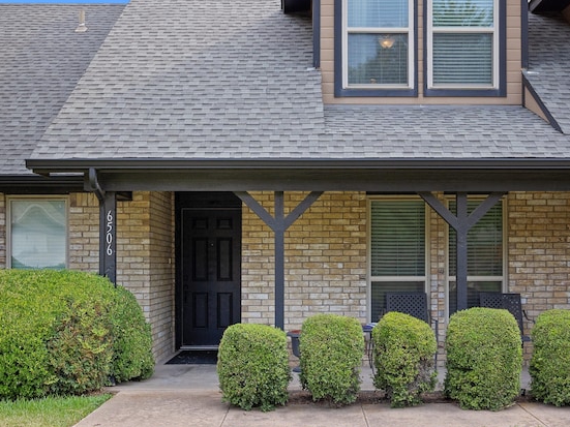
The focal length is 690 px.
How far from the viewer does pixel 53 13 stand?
1237 cm

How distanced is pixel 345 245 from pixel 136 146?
9.69 ft

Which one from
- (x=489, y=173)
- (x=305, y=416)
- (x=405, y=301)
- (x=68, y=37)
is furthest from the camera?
(x=68, y=37)

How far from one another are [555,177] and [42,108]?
681cm

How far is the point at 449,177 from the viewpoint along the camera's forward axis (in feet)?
24.5

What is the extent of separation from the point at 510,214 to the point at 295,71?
3349 millimetres

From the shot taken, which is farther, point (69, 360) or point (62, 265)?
point (62, 265)

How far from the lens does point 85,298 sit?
6.93m

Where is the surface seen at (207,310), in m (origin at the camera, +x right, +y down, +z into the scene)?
(-1.16, 1.45, 10.32)

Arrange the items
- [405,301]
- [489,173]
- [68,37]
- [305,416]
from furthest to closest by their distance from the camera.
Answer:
[68,37]
[405,301]
[489,173]
[305,416]

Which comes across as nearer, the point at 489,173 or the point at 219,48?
the point at 489,173

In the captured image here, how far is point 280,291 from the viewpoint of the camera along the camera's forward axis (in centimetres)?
739

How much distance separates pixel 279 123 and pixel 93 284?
275 cm

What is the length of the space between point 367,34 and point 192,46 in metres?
2.44

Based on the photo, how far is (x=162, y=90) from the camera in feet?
28.3

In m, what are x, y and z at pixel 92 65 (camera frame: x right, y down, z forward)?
(-2.53, -1.95, 9.12)

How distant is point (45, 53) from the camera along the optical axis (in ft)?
36.4

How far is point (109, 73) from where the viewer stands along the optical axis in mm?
8964

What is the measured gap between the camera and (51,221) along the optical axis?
9.09 metres

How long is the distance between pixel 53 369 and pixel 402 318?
3.44 metres

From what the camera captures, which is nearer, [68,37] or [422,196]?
[422,196]

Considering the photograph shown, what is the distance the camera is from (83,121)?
798cm

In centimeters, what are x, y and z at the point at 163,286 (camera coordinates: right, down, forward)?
(-168, 102, 957)
